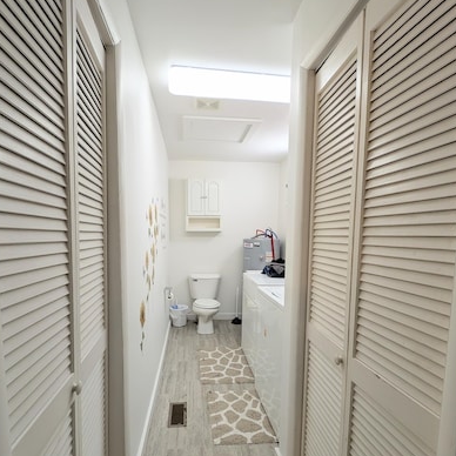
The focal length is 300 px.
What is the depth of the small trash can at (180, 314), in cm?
417.0
